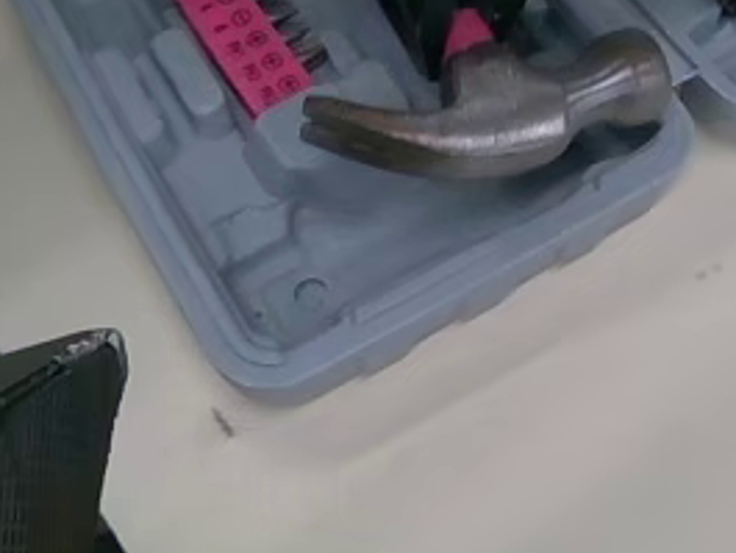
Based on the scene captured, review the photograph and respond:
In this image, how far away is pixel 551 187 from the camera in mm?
249

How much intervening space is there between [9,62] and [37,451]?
0.229 metres

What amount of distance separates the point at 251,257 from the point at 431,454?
6.0 cm

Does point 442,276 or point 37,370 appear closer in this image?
point 37,370

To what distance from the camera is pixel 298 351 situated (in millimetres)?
229

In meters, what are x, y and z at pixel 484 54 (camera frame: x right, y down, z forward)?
(0.024, -0.045, 0.223)

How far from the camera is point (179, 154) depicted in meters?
0.262

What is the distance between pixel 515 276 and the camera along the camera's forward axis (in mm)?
241

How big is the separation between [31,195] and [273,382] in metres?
0.087

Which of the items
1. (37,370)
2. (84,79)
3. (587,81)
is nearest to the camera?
(37,370)

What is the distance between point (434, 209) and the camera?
0.250m

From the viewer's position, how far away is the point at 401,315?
0.228m

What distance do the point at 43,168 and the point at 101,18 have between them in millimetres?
42

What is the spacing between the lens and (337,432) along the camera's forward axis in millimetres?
237

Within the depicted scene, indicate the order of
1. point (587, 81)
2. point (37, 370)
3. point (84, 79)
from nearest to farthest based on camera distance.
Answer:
1. point (37, 370)
2. point (587, 81)
3. point (84, 79)

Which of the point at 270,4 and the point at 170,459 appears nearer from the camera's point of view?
the point at 170,459

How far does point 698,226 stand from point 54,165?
6.21 inches

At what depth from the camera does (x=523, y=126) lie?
0.221 m

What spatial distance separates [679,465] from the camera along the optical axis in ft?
0.754

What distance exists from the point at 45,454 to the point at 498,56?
160mm

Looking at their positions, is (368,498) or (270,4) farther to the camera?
(270,4)

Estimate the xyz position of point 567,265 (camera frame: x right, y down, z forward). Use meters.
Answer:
(0.046, -0.002, 0.252)

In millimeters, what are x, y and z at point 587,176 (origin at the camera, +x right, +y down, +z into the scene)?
(50, -22, 246)
